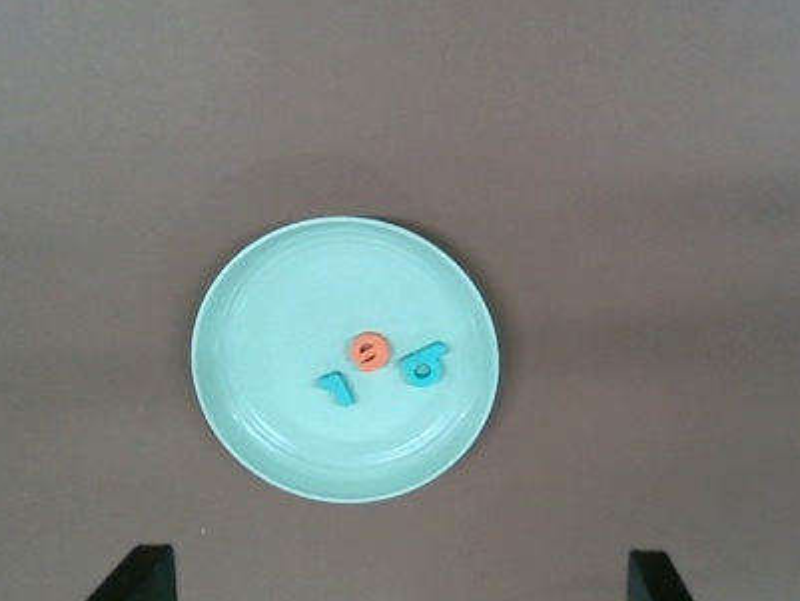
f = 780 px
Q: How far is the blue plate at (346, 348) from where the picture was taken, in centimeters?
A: 52.0
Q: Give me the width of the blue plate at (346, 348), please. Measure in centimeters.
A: 19.8
